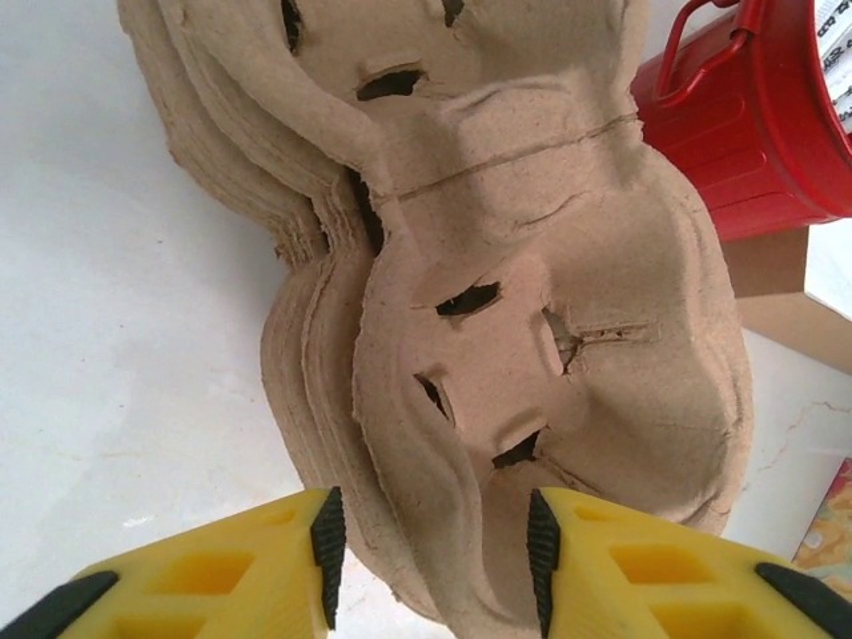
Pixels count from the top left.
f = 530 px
<question>To crop the red cup at pixel (759, 120) out of this picture while leaving the carriers at pixel (533, 334) in, which edge, right or left, should the crop come from?</question>
<answer>Right</answer>
<question>Printing this photo line by line beginning at the top, would the red cup at pixel (759, 120) start printing later than the carriers at pixel (533, 334)?</question>
<answer>No</answer>
<question>In standard image pixel coordinates, would the check x(the red cup at pixel (759, 120)) > x(the carriers at pixel (533, 334)) pass?</question>
<answer>Yes</answer>
